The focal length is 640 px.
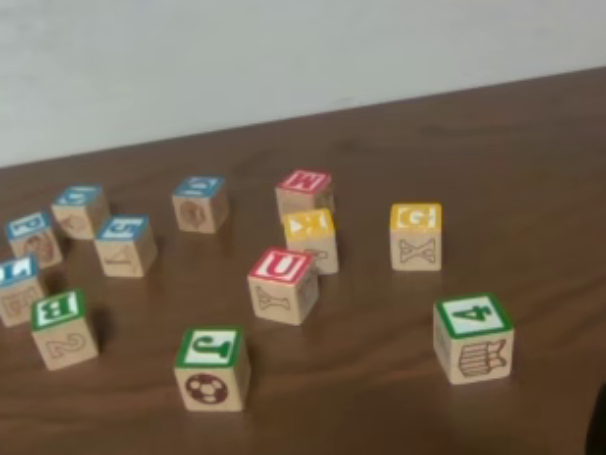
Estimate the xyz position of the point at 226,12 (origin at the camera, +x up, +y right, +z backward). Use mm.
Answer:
(192, -69, -561)

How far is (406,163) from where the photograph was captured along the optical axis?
0.519 meters

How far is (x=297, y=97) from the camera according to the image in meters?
0.611

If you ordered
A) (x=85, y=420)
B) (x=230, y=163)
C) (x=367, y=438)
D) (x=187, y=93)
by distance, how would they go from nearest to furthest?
(x=367, y=438), (x=85, y=420), (x=230, y=163), (x=187, y=93)

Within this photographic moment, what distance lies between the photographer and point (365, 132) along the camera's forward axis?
57.8 centimetres

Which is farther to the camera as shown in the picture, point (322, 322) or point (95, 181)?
point (95, 181)

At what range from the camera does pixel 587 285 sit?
0.375 m

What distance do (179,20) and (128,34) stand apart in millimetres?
48

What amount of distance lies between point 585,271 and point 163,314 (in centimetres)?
25.2

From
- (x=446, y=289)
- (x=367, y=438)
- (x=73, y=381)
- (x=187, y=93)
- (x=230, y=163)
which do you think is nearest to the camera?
(x=367, y=438)

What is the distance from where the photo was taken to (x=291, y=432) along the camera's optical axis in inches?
12.04

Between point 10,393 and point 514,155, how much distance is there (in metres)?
0.398

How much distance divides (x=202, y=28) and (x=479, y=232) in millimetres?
307

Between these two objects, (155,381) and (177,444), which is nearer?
(177,444)

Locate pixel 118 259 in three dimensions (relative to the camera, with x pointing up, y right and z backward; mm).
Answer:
(-22, -124, -419)

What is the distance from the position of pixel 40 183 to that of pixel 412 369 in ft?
1.299

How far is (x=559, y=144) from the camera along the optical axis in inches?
20.46

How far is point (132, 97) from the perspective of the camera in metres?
0.589

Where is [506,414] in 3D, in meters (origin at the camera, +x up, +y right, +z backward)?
(-0.087, 0.094, -0.304)

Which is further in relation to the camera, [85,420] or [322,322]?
[322,322]

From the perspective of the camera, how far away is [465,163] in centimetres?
50.9

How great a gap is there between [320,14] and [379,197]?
19.6 centimetres

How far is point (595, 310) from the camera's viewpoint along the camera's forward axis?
0.356m
